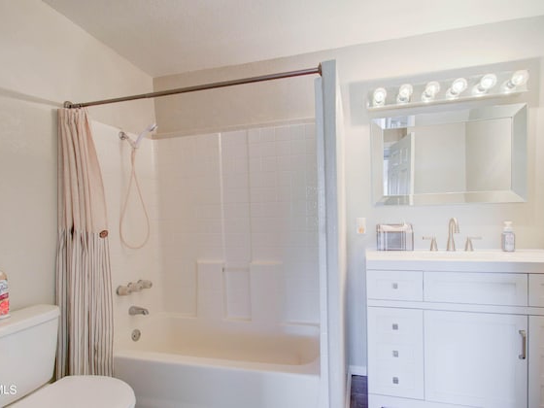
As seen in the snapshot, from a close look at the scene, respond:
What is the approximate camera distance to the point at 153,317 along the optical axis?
218 centimetres

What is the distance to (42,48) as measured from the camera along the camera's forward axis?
58.0 inches

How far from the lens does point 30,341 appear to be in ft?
3.91

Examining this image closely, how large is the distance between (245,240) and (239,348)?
2.73 feet

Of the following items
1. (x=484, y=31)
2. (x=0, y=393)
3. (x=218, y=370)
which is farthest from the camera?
(x=484, y=31)

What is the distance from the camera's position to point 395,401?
1705 millimetres

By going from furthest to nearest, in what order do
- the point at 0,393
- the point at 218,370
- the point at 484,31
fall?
the point at 484,31 > the point at 218,370 > the point at 0,393

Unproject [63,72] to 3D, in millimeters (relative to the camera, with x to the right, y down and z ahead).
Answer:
(-1235, -778, 1584)

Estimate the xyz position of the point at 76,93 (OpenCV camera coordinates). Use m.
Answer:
(-1.21, -0.68, 1.66)

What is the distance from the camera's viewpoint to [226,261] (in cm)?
224

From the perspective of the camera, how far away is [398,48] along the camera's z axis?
2080mm

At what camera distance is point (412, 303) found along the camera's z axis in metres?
1.69

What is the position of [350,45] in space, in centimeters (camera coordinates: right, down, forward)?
(58, -120, 212)

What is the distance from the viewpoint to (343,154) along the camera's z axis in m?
1.98

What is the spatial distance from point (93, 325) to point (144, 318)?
0.63 metres

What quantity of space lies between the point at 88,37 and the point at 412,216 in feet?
8.42

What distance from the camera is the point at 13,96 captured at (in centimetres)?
131

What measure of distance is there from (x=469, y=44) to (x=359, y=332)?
2.22 m

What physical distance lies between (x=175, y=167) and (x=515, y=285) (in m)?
2.39

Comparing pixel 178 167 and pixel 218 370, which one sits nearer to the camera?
pixel 218 370

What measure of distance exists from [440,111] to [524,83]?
0.48 meters

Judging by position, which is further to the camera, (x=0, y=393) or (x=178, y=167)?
(x=178, y=167)

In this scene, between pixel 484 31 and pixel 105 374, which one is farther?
pixel 484 31
